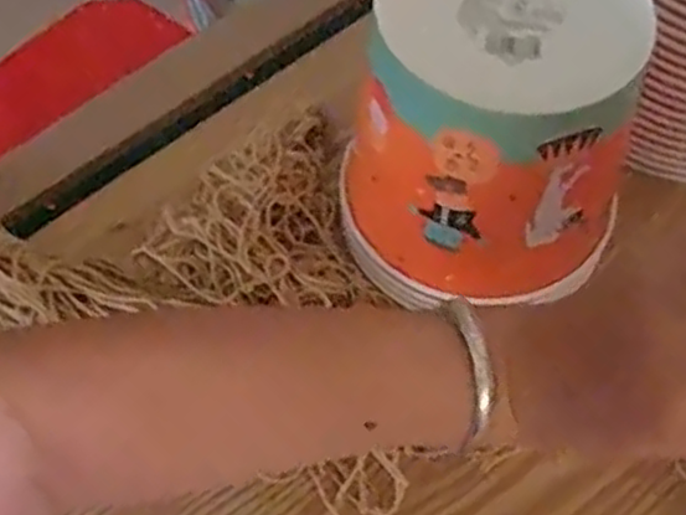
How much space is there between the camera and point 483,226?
40.9 cm

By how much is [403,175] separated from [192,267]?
13.8 centimetres

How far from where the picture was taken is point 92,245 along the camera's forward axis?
0.509 m

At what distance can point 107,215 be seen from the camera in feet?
1.720

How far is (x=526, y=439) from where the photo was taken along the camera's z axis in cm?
43.8

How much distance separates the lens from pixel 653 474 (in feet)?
1.410

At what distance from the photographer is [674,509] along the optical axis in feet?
1.377

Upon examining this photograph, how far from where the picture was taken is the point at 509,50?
38.8 cm

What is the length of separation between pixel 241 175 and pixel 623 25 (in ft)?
0.735

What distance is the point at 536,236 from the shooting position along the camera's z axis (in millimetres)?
417

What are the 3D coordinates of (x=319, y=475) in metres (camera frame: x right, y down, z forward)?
(-0.012, 0.115, 0.433)

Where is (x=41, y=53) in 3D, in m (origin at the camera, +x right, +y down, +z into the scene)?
(-0.313, -0.210, 0.892)

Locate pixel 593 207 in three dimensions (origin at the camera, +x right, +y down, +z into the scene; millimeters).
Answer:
(128, -25, 422)

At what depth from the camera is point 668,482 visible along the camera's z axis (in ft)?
1.402

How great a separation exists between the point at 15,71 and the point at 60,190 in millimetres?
395

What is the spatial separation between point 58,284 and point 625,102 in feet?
1.065
